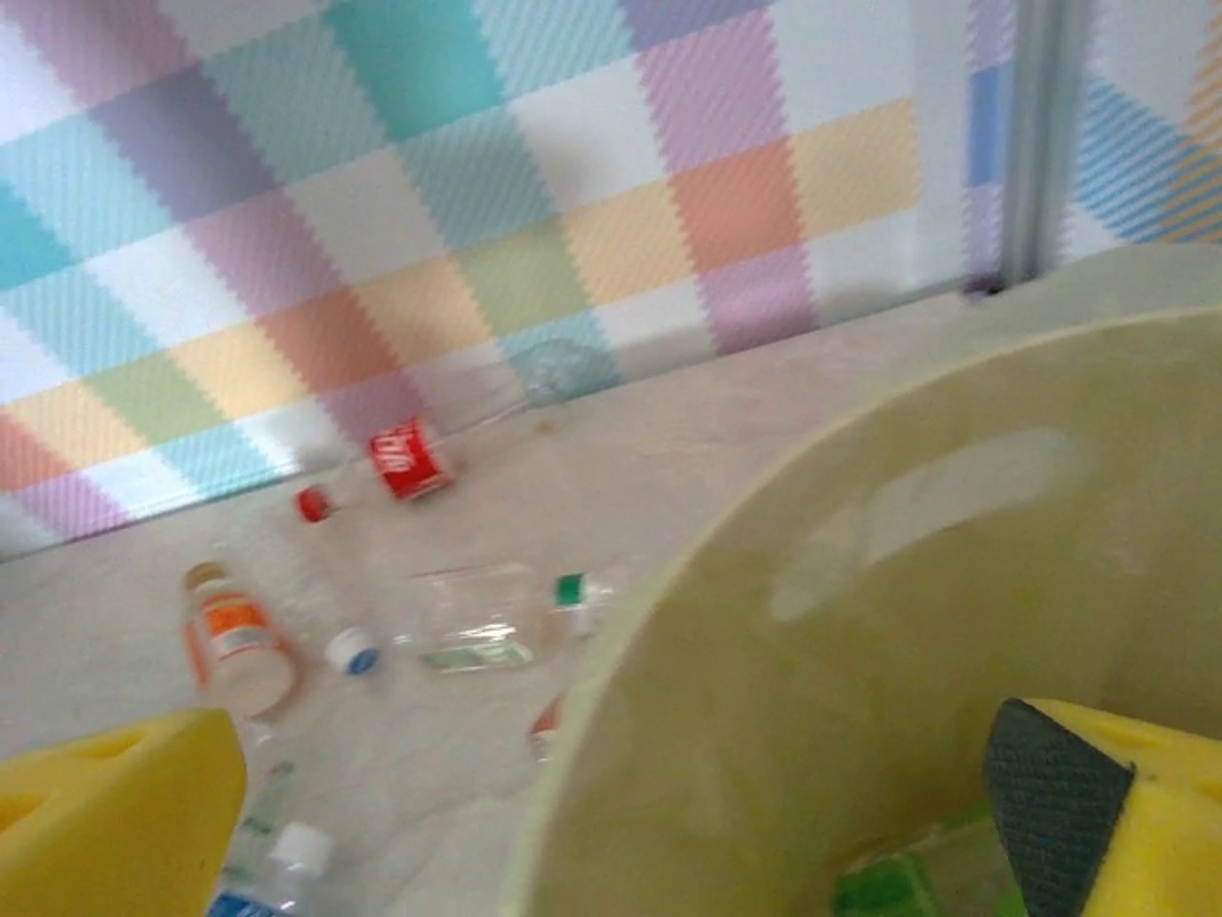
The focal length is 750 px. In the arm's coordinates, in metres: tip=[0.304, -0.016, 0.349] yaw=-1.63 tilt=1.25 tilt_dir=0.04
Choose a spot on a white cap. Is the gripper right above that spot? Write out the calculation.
White cap: pixel (302, 849)
Going straight down, the gripper lands: below the picture
Offset right in the picture ≈ -0.268 m
Offset up in the picture ≈ 0.097 m
Picture right, in the arm's axes = (cos(yaw), sin(yaw)) = (cos(-1.63), sin(-1.63)) = (-0.059, -0.998)
Picture up, in the arm's axes = (-sin(yaw), cos(yaw)) = (0.998, -0.059)
Move = offset right × picture right + offset up × picture up = -0.268 × (-0.059, -0.998) + 0.097 × (0.998, -0.059) = (0.113, 0.262) m
New position = tip + move = (0.304, -0.016) + (0.113, 0.262) = (0.417, 0.246) m
Distance to move = √(0.113² + 0.262²) = 0.285 m
Lined up (within 0.02 m)? 0.285 ≥ 0.02, so no
